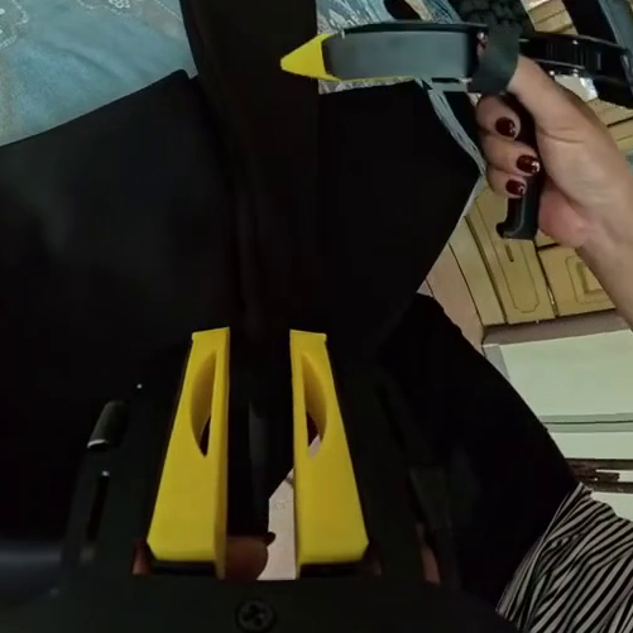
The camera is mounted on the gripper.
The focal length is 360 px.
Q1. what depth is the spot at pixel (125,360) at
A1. It's about 0.184m away.

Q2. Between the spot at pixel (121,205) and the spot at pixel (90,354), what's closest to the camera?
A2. The nearer one is the spot at pixel (90,354).

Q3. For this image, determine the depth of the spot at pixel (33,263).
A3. I'd estimate 0.157m.

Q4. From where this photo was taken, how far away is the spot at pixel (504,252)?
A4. Roughly 1.669m.

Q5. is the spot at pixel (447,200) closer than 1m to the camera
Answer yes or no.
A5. yes

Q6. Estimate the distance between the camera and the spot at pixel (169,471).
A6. The depth is 0.069m.

